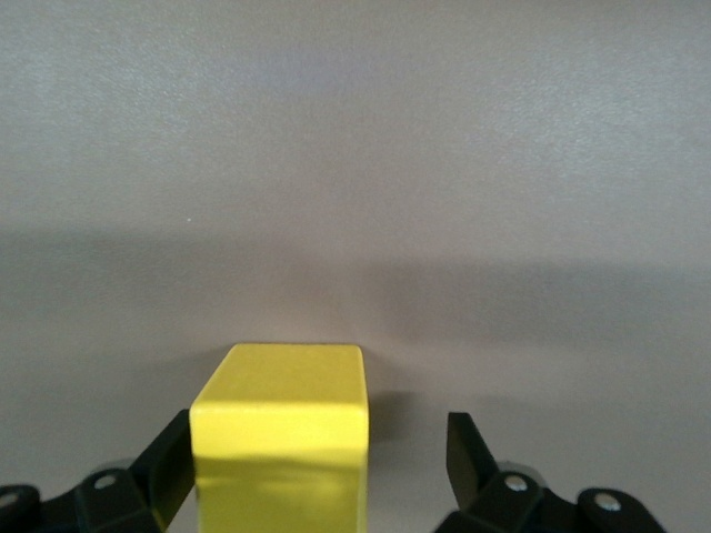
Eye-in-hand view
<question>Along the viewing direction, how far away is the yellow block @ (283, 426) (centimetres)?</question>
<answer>About 12.2cm.</answer>
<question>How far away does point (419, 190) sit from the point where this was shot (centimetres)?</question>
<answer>About 15.5cm.</answer>
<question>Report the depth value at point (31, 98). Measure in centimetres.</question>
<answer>About 14.5cm.</answer>
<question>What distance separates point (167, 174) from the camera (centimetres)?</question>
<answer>About 15.1cm.</answer>
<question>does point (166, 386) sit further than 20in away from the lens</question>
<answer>No.</answer>
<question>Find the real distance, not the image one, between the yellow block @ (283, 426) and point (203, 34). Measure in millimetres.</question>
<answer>About 129mm.</answer>
